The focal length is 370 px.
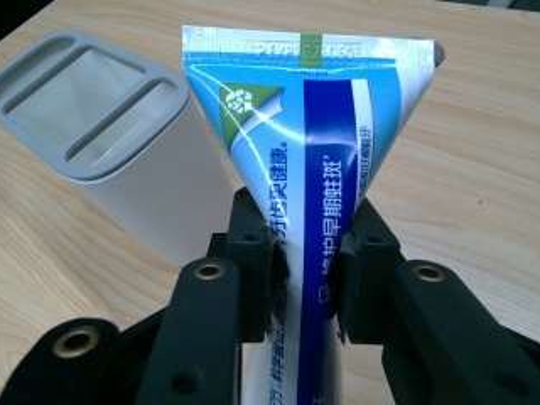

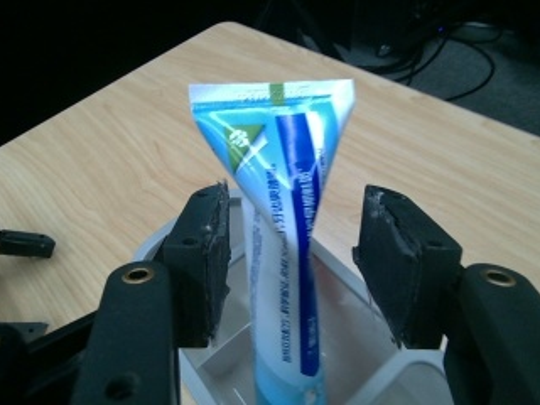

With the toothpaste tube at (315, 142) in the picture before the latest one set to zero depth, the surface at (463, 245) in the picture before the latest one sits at 14.6 centimeters.
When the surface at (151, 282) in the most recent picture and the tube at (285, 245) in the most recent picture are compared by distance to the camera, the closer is the surface at (151, 282) in the most recent picture.
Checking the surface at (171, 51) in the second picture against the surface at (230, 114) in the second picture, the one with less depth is the surface at (230, 114) in the second picture.
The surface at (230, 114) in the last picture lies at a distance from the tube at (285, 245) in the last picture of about 4.7 centimeters.
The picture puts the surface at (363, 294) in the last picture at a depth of 14.9 centimeters.
